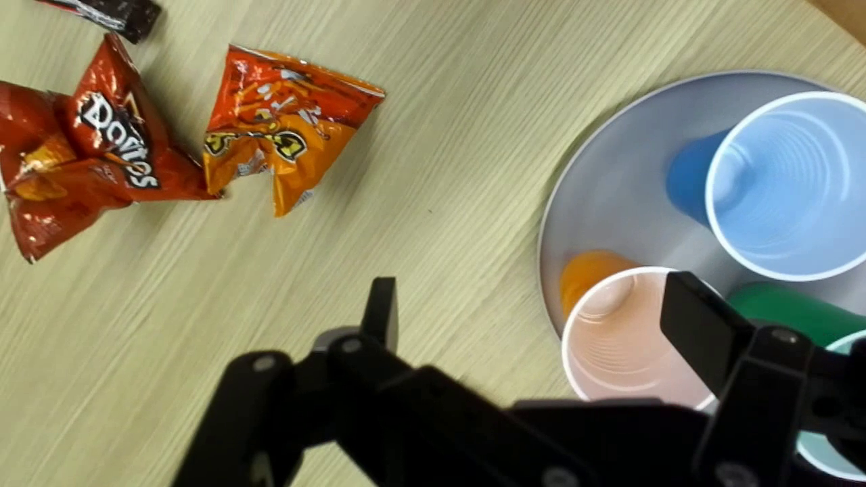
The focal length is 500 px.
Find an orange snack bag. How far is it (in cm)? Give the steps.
Location: (291, 122)
Edges: (212, 112), (338, 155)
Span in the image = √((338 − 212)² + (155 − 112)²) = 133 px
Physical span ≈ 9.6 cm
Distance = focal length × physical span ÷ span in the image = 500 × 9.6 ÷ 133 = 36.1 cm
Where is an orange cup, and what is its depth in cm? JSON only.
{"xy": [629, 338], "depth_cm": 37.1}
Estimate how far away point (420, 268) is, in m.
0.407
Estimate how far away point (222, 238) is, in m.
0.420
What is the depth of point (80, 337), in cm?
45.6
